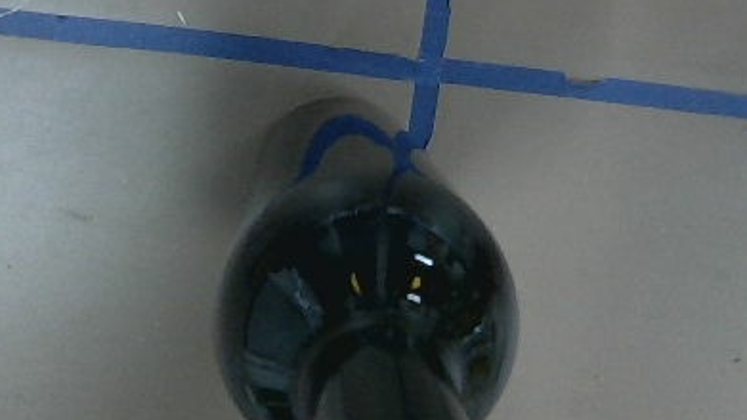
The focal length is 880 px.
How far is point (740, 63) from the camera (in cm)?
35.6
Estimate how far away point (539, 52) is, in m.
0.349
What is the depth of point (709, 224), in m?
0.369
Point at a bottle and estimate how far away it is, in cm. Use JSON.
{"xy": [367, 340], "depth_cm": 16.5}
